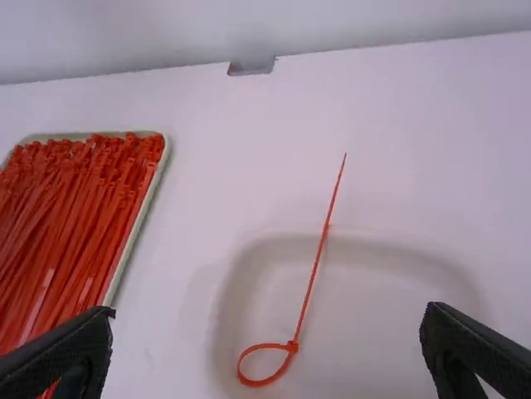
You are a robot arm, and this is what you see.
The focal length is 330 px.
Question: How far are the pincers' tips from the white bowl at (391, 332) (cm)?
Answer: 18.2 centimeters

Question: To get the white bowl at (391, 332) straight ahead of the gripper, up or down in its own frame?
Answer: down

